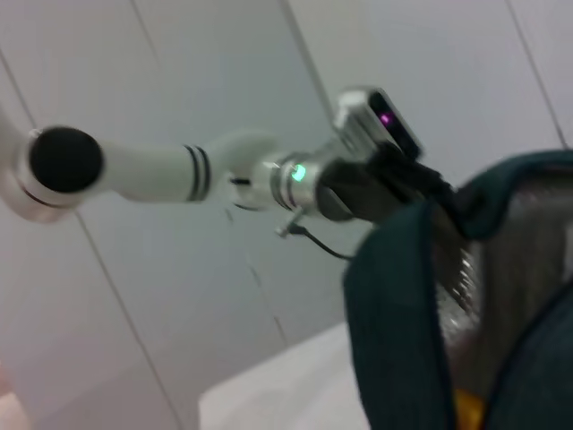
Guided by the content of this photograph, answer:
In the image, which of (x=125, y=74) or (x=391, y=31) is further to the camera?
(x=125, y=74)

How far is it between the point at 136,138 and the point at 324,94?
0.537m

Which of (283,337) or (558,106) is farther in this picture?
(283,337)

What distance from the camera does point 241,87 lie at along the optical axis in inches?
59.51

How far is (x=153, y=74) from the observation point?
59.01 inches

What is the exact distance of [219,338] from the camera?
5.137 ft

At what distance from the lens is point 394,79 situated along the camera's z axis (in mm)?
1063

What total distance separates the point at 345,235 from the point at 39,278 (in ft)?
2.835

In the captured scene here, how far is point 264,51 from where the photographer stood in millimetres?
1507

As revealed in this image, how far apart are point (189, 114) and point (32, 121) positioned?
42.4 centimetres

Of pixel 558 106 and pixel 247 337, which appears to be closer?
pixel 558 106

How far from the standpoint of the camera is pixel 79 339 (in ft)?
5.066

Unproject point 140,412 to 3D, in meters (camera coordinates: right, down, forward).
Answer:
(-0.439, 0.563, 1.575)

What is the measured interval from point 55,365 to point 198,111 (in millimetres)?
823

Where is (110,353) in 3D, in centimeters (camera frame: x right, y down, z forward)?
(-51.8, 38.7, 155.3)

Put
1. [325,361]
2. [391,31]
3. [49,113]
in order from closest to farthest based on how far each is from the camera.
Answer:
[325,361] < [391,31] < [49,113]

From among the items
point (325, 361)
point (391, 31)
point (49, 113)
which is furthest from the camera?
point (49, 113)

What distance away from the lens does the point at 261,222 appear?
1.541m

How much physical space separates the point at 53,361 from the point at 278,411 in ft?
3.809

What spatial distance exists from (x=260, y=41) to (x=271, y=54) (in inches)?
1.82

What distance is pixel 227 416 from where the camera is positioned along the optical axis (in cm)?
65.2

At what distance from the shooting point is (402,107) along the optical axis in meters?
1.084

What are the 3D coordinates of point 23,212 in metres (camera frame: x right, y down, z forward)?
(-0.245, -0.004, 0.498)
